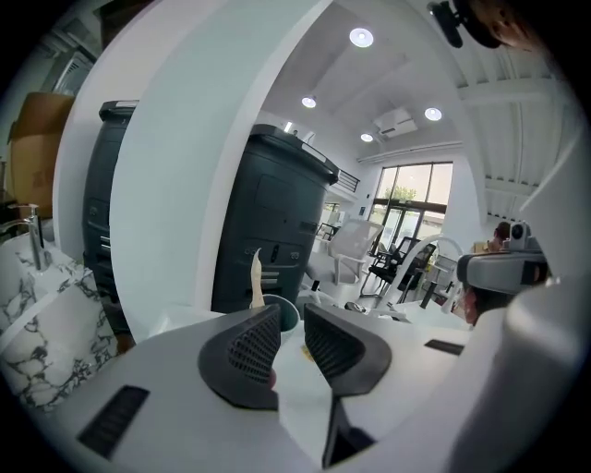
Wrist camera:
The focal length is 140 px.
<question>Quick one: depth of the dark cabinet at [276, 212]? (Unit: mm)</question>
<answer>About 554 mm.</answer>
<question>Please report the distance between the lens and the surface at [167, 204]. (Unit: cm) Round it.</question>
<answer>About 18 cm.</answer>
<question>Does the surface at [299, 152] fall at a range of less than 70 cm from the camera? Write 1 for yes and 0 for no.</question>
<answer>1</answer>
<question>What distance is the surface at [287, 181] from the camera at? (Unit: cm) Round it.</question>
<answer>About 53 cm.</answer>
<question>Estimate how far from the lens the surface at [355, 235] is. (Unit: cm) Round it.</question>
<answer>About 116 cm.</answer>
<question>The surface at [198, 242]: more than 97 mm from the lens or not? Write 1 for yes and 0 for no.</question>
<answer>1</answer>
